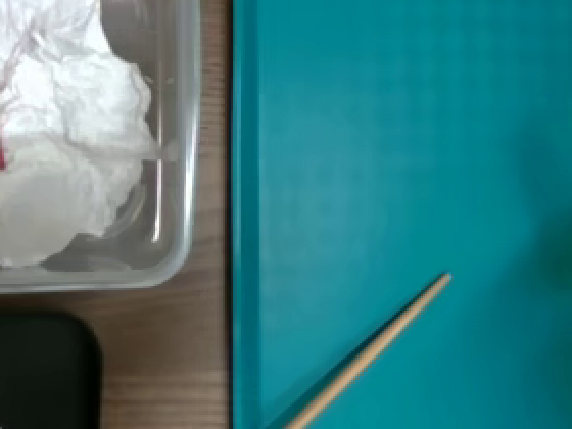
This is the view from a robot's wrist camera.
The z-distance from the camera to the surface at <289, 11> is 0.38 m.
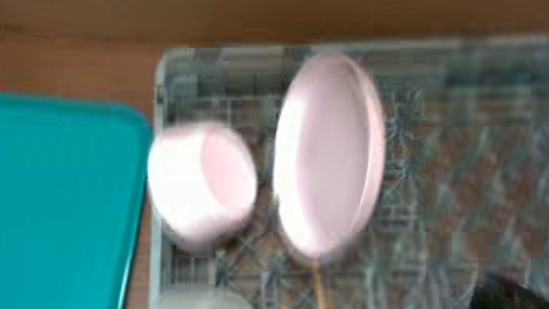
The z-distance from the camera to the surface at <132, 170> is 0.61 m.
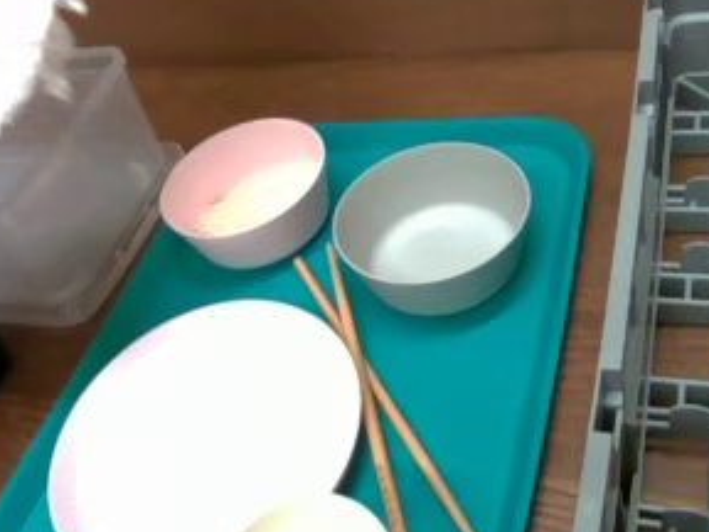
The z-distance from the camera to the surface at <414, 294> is 0.45 m.
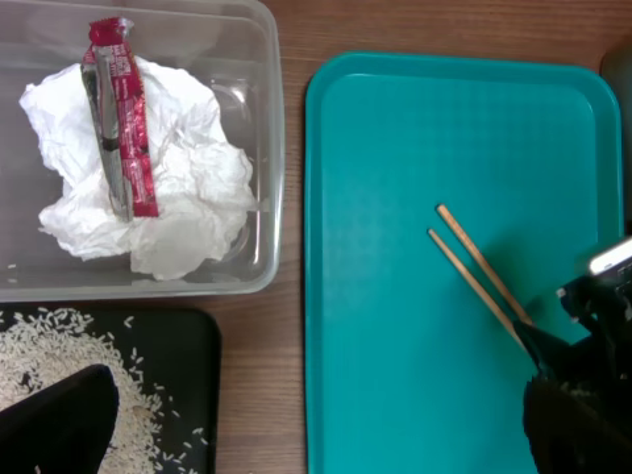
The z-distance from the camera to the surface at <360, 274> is 0.38 m.
